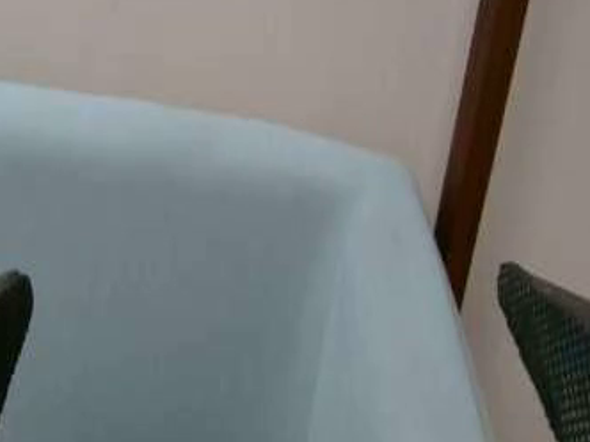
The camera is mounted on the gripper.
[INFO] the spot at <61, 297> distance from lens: 61.7 cm
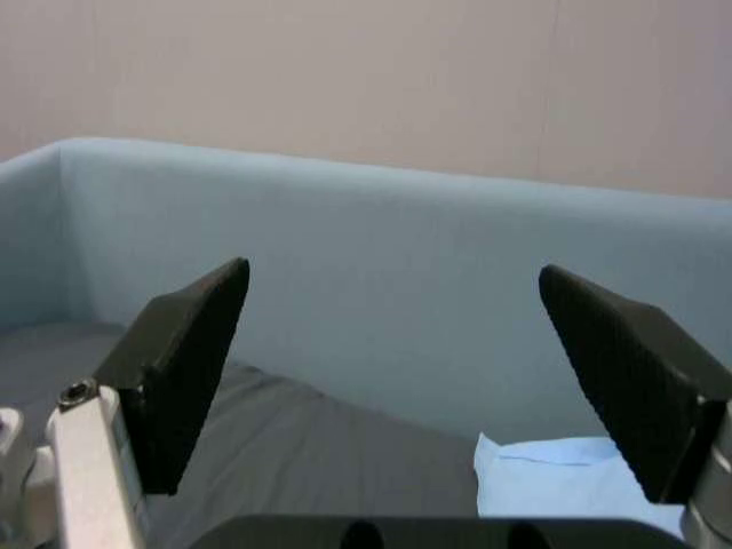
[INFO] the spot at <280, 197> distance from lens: 46.5 cm
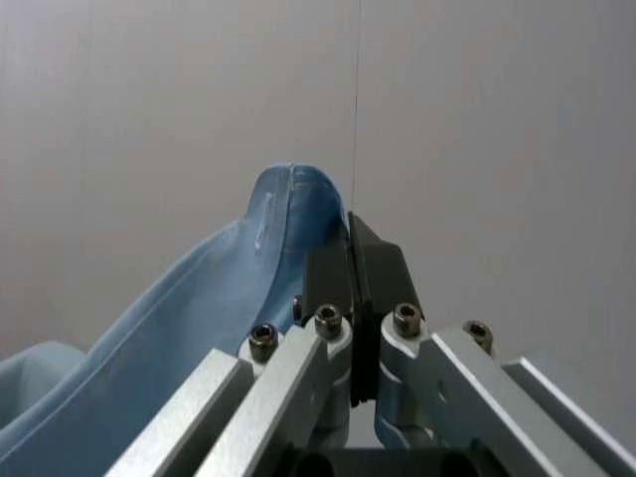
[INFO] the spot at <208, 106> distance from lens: 79.2 cm
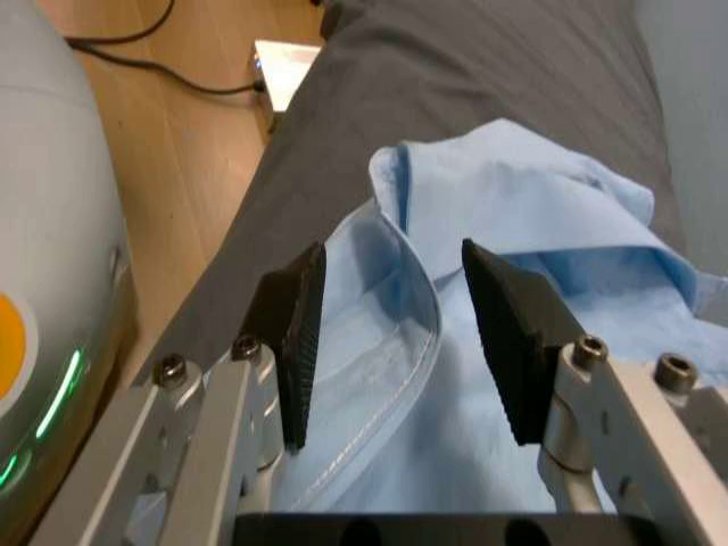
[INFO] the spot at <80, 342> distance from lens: 32.1 cm
